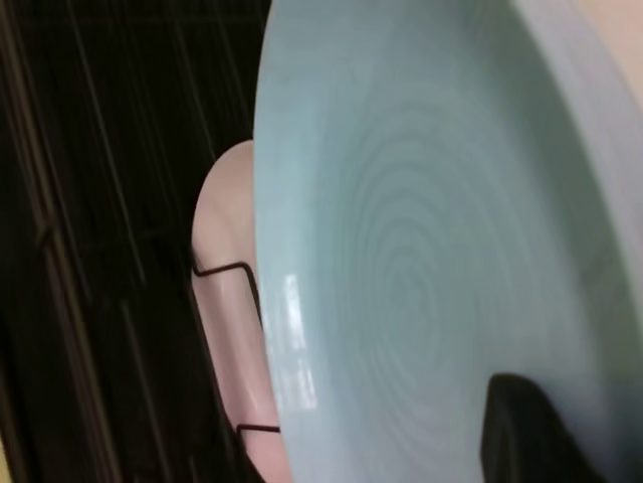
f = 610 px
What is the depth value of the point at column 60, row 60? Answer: roughly 34.4 cm
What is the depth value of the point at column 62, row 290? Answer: roughly 33.0 cm
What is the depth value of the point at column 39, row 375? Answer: roughly 31.9 cm
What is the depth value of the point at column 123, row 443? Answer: roughly 33.4 cm
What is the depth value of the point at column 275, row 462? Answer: roughly 33.2 cm
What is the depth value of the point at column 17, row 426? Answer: roughly 31.1 cm
